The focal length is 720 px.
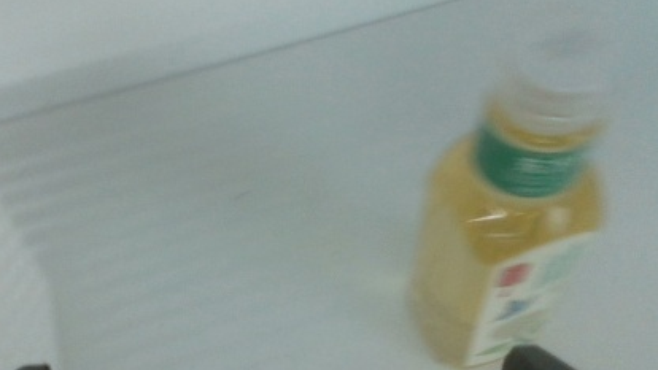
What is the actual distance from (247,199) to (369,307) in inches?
4.32

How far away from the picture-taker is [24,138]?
49.5 cm

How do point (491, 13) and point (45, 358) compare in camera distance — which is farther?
point (491, 13)

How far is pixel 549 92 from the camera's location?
240 millimetres

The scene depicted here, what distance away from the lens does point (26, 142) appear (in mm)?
495

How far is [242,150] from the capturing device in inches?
19.18

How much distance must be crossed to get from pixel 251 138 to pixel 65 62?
13.3 cm

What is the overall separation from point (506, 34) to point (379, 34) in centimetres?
8.9

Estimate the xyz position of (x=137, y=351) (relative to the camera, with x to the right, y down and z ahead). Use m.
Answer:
(-0.110, 0.096, 0.404)

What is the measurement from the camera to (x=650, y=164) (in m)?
0.465

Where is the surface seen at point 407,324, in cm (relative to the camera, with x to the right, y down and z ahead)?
(4.4, 7.9, 40.8)

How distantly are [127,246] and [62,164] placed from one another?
88 millimetres

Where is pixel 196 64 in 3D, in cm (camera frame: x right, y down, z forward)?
(-9.4, -8.6, 50.9)

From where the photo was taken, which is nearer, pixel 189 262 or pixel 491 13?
pixel 189 262

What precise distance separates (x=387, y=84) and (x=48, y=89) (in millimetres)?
232

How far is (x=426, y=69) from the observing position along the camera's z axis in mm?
520

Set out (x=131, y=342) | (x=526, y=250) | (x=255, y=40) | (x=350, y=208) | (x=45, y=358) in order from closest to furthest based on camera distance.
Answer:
(x=526, y=250) < (x=45, y=358) < (x=131, y=342) < (x=350, y=208) < (x=255, y=40)

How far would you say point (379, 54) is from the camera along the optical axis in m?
0.527

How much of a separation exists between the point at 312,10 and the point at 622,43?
0.215 m

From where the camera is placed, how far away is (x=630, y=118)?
0.489 m

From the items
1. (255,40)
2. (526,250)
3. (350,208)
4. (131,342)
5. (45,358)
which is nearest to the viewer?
(526,250)

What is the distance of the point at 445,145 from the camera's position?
0.483m
